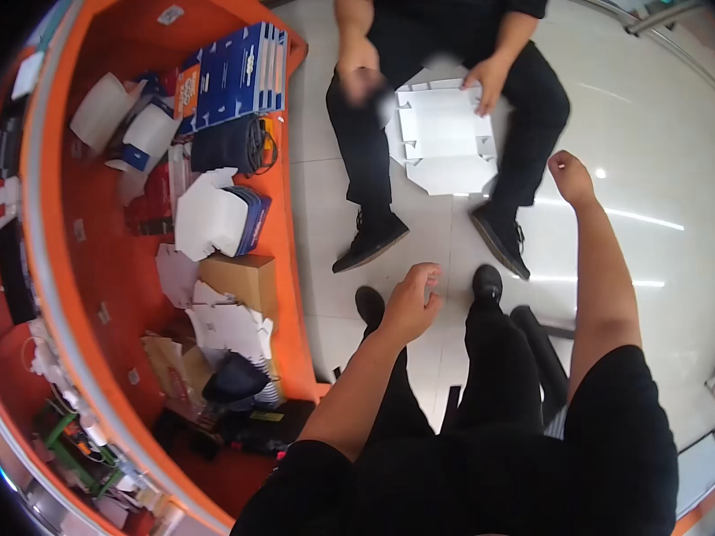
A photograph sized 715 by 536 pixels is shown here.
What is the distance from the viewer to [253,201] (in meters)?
0.71

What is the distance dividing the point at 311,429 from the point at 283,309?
25.02 inches

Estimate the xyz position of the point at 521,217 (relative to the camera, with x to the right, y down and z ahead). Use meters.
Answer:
(0.522, -0.167, 0.765)

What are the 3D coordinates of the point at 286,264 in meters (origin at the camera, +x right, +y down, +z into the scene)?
(-0.225, -0.011, 0.855)

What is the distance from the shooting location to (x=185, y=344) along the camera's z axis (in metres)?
0.90

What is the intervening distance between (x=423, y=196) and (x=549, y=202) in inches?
17.27

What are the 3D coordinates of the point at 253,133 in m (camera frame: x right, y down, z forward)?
(-0.283, -0.359, 0.637)

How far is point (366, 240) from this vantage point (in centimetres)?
88.6

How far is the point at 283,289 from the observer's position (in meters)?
0.89

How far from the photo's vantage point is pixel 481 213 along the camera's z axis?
0.78 m

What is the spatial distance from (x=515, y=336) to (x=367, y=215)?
567 mm

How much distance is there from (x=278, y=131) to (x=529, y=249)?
2.860 feet

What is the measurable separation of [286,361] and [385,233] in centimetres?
60.1

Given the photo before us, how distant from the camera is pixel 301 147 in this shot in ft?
2.98

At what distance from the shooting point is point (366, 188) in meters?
0.85

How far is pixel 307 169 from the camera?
3.030 feet

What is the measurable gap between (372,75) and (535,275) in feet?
2.62

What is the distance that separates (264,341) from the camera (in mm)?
843

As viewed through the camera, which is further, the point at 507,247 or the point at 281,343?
the point at 281,343

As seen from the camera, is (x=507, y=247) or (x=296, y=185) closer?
(x=507, y=247)
